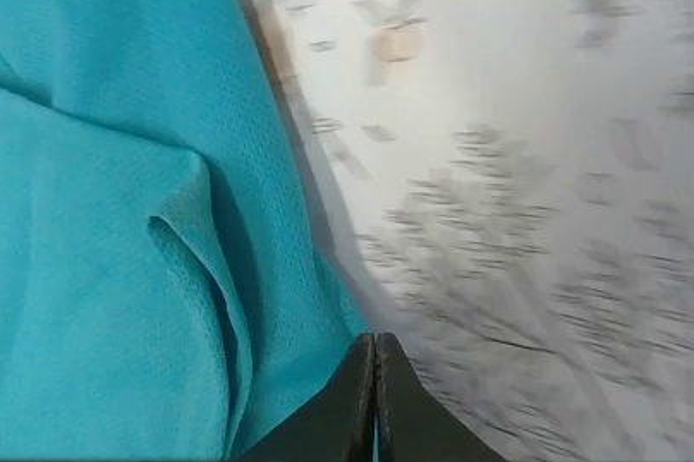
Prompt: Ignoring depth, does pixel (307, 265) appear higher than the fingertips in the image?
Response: yes

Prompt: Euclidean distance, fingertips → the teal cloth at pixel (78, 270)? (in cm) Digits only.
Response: 8.3

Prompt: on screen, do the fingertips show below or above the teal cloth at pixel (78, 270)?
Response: below

